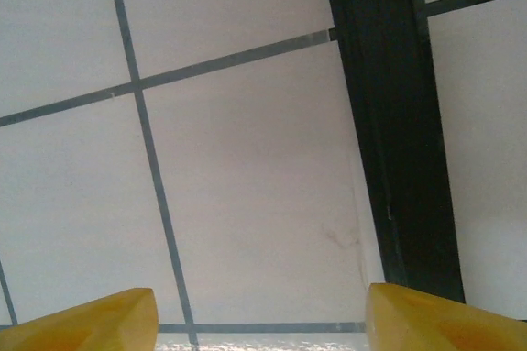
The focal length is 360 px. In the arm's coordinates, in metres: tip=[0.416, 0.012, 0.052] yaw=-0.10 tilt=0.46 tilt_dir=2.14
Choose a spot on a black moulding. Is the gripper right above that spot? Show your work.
Black moulding: pixel (399, 131)
Where the gripper would land: (291, 255)
Gap right in the picture ~ 0.035 m
Gap up in the picture ~ 0.044 m
Picture right, in the arm's axes = (cos(yaw), sin(yaw)) = (cos(-0.10), sin(-0.10)) = (0.995, -0.100)
Picture up, in the arm's axes = (-sin(yaw), cos(yaw)) = (0.100, 0.995)
Move = gap right * picture right + gap up * picture up = 0.035 * (0.995, -0.100) + 0.044 * (0.100, 0.995) = (0.039, 0.040) m
New position = tip + move = (0.416, 0.012) + (0.039, 0.040) = (0.455, 0.052) m
Length of the move = sqrt(0.039**2 + 0.040**2) = 0.056 m
Lined up (within 0.02 m)? 0.056 >= 0.02, so no
